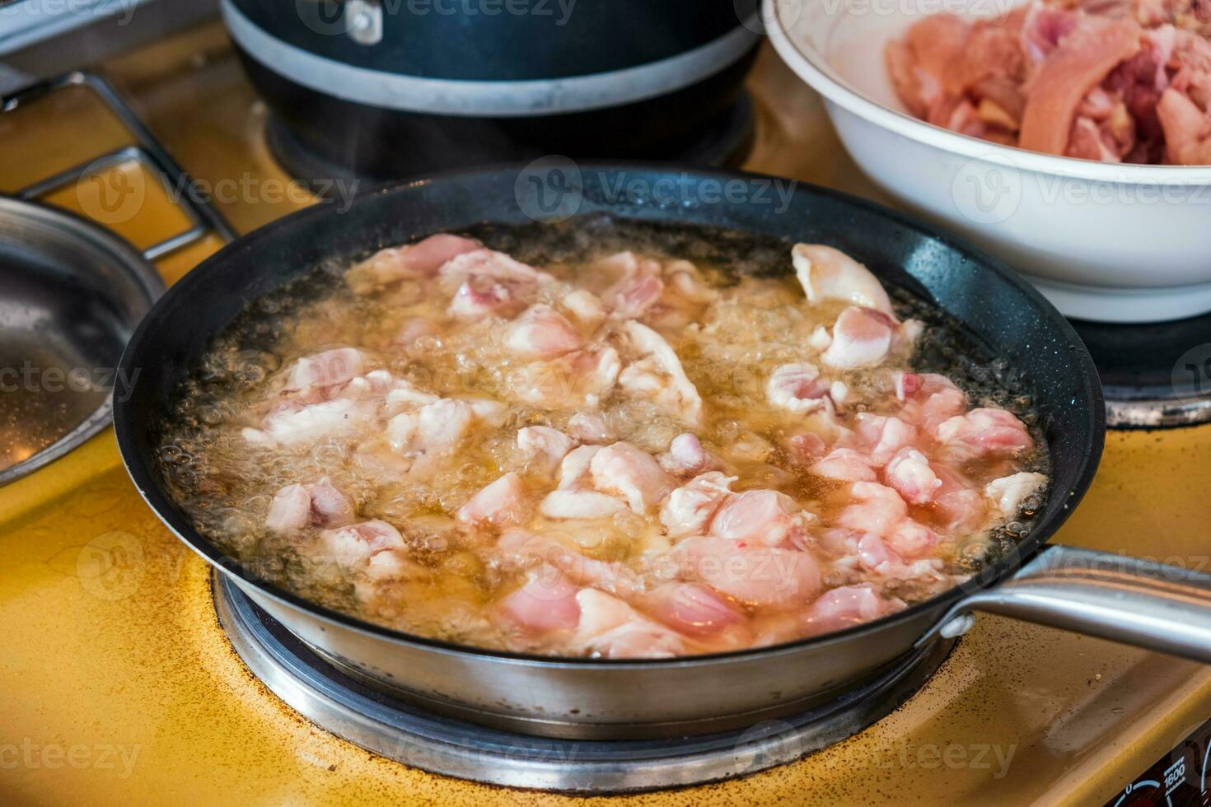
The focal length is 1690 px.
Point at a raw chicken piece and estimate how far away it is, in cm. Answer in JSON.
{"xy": [750, 571], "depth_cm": 52.2}
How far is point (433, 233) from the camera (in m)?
0.675
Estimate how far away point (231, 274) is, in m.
0.619
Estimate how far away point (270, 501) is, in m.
0.555
